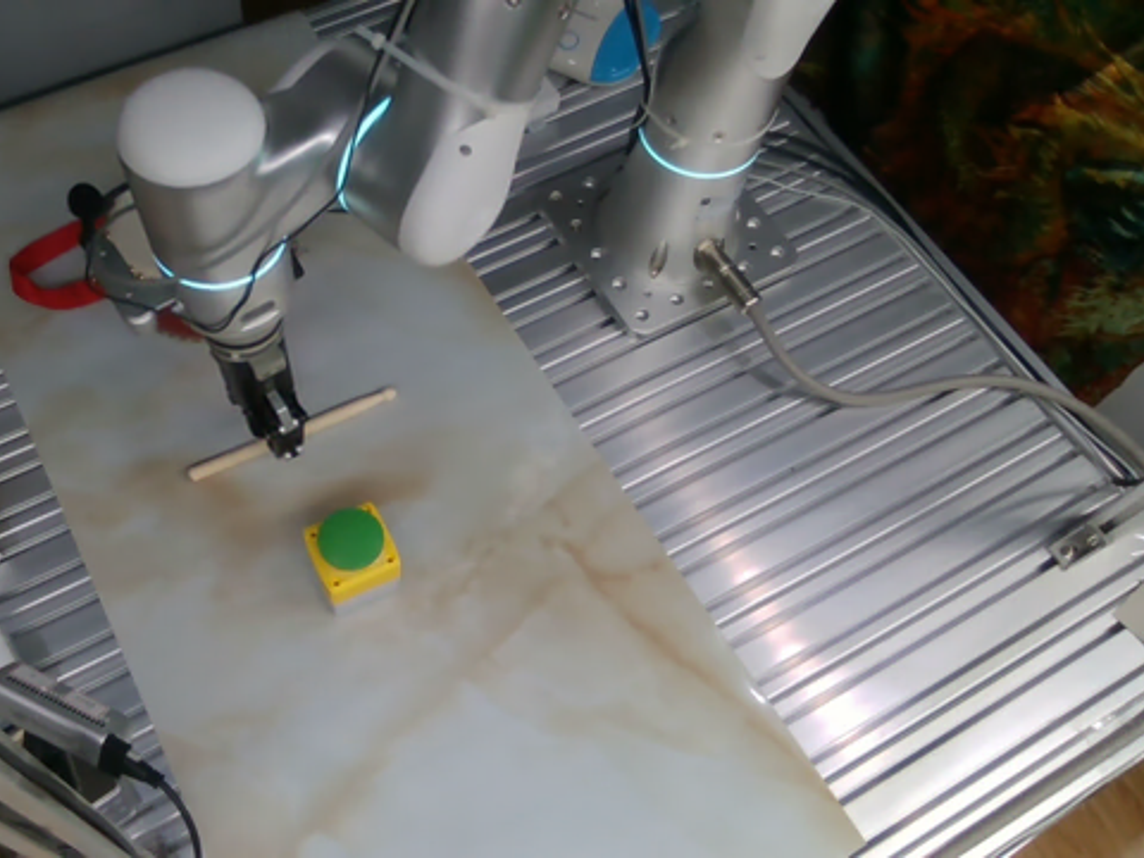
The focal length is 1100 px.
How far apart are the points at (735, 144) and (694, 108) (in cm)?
6.2
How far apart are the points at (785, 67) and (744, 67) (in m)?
0.050
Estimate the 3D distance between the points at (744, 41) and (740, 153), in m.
0.153
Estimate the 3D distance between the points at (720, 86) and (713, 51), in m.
0.036
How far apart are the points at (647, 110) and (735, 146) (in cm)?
9.2
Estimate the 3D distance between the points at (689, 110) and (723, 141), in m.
0.049
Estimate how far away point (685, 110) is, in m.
1.020
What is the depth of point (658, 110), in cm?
104.8
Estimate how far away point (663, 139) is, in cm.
106.4
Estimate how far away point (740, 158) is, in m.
1.071
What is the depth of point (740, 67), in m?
0.957
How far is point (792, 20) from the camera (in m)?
0.901
